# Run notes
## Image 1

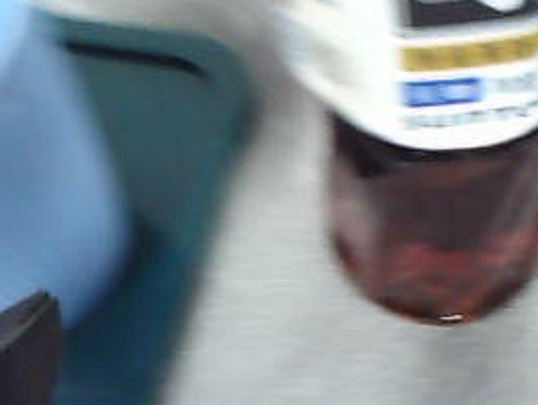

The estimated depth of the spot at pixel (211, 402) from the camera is 256 millimeters.
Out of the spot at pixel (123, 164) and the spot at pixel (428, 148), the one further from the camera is the spot at pixel (123, 164).
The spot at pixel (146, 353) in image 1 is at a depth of 259 millimeters.
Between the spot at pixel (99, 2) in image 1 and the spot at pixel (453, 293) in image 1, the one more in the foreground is the spot at pixel (453, 293) in image 1.
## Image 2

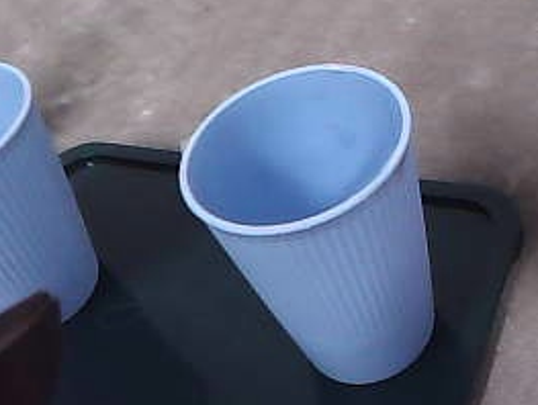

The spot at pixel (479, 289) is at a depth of 382 millimeters.
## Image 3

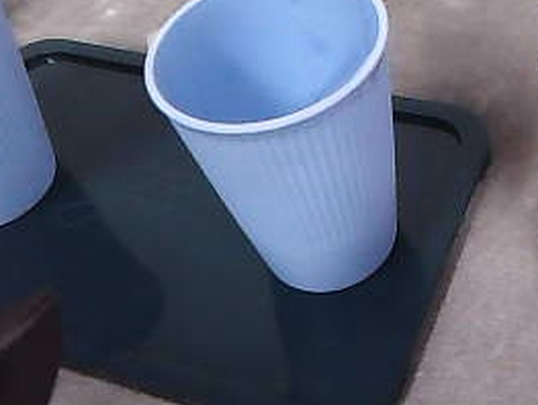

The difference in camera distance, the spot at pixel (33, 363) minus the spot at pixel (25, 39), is -398 millimeters.
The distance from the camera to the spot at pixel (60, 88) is 480 millimeters.
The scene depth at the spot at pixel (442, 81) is 428 millimeters.
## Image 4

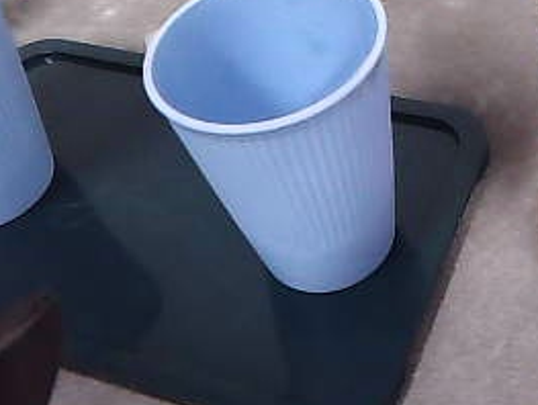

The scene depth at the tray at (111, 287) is 393 millimeters.
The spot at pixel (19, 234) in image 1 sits 215 millimeters from the camera.
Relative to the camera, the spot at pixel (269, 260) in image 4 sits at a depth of 358 millimeters.
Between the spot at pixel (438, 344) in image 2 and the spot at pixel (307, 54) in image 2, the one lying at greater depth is the spot at pixel (307, 54) in image 2.
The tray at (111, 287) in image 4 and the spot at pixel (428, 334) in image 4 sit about 132 millimeters from each other.
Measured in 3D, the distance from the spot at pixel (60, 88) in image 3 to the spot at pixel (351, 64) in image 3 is 198 millimeters.
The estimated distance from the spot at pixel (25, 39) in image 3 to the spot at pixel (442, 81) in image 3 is 235 millimeters.
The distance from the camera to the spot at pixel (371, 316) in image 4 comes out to 354 millimeters.
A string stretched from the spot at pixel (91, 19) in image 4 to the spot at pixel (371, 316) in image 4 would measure 257 millimeters.
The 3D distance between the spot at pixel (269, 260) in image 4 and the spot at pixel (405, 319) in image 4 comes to 56 millimeters.
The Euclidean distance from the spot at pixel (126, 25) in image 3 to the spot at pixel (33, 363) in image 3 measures 407 millimeters.
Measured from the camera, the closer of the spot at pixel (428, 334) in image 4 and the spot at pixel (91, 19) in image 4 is the spot at pixel (428, 334) in image 4.
